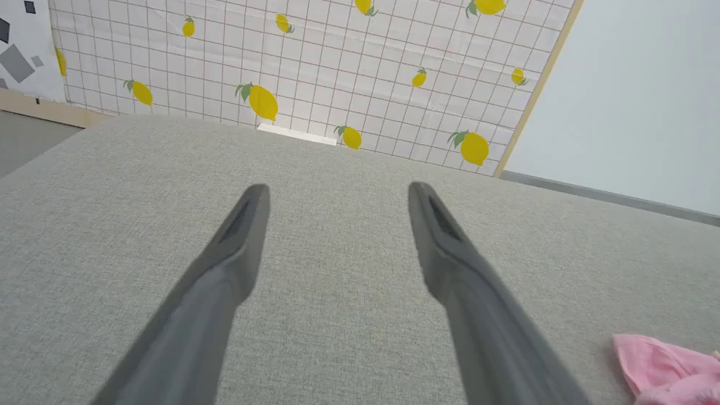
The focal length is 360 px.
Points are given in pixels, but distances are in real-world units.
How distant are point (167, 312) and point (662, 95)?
4.667 ft

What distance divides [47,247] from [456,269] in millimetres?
276

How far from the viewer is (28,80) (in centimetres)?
84.6

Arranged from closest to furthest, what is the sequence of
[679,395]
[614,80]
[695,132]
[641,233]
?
1. [679,395]
2. [641,233]
3. [614,80]
4. [695,132]

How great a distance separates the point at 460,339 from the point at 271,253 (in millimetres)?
202

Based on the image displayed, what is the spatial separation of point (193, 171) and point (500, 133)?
32.56 inches

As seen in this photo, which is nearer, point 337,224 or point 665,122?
point 337,224

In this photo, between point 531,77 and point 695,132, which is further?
point 695,132

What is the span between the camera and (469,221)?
35.8 cm

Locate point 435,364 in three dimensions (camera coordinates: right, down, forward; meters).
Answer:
(0.044, 0.096, 0.225)

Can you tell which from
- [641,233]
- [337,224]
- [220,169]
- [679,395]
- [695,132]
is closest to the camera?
[679,395]

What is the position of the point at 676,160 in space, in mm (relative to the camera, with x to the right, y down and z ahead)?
(1029, -138, 1206)

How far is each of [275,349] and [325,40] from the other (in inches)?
30.21

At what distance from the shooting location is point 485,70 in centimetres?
85.5

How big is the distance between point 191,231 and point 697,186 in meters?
1.622

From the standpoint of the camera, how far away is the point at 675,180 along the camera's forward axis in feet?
4.097

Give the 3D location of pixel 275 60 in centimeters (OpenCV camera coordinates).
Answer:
(-21.1, -35.5, 83.2)

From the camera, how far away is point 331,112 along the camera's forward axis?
912mm

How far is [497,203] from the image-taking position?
41.0 centimetres

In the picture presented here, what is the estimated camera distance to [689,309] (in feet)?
1.079

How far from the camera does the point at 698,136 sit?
45.57 inches

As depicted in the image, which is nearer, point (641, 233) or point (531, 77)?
point (641, 233)

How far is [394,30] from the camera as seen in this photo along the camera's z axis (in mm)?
800
